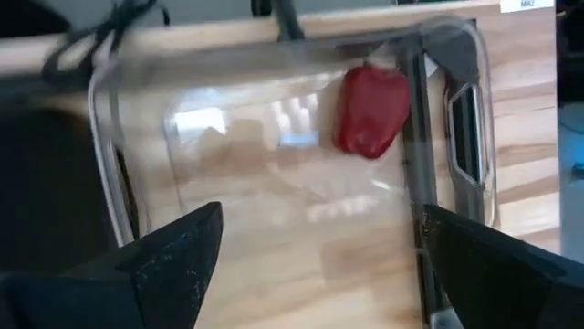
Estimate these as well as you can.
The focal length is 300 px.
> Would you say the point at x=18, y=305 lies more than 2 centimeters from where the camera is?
Yes
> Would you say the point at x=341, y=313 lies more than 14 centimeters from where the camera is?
Yes
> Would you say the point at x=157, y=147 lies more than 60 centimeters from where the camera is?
No
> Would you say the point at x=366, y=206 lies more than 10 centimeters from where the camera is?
Yes
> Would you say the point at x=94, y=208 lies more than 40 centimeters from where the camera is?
No
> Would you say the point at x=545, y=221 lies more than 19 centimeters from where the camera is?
Yes
